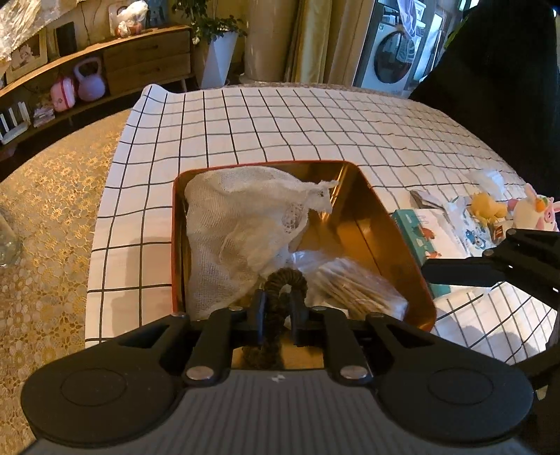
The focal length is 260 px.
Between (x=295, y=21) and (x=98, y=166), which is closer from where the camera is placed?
(x=98, y=166)

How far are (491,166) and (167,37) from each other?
1535 mm

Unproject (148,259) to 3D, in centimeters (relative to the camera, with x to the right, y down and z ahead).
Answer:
(-12.0, 2.5, 22.3)

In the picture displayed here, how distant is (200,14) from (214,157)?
1494 millimetres

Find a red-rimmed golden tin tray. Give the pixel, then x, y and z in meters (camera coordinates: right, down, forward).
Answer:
(373, 239), at (0.091, 0.006, 0.234)

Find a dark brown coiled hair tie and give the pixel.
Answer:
(285, 280)

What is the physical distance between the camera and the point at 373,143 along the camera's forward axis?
0.405m

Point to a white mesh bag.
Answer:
(238, 228)

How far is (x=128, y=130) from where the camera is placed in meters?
0.337

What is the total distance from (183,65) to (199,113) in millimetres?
1187

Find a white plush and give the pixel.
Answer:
[536, 210]

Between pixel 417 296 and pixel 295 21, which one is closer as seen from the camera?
pixel 417 296

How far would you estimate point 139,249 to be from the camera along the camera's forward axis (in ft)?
0.748

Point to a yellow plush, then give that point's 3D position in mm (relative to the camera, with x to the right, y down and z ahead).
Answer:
[487,210], at (334, -36, 314)

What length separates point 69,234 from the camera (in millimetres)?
233

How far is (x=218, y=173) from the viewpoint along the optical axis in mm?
217

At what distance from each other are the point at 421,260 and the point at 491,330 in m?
0.137

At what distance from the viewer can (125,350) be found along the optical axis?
60 millimetres

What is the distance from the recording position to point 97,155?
0.316 metres

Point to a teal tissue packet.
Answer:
[417,231]

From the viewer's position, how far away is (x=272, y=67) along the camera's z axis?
1.462 meters

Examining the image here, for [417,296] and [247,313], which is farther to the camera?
[417,296]

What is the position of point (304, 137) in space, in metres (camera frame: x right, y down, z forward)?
(0.043, -0.148, 0.384)
